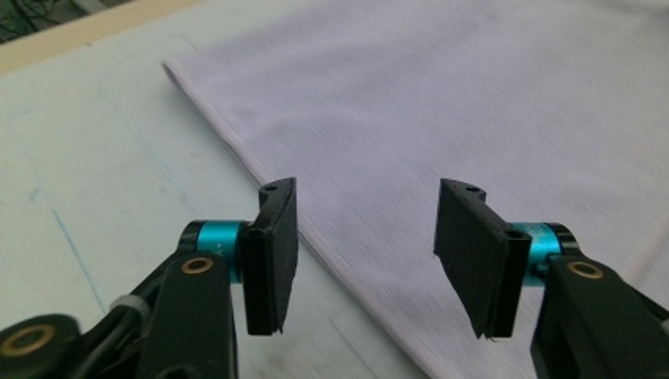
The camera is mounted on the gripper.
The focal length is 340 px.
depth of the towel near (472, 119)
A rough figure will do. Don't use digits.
Twenty-one centimetres
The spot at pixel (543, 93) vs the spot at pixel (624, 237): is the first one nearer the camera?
No
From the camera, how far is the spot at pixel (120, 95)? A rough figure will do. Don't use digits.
Twenty-two centimetres
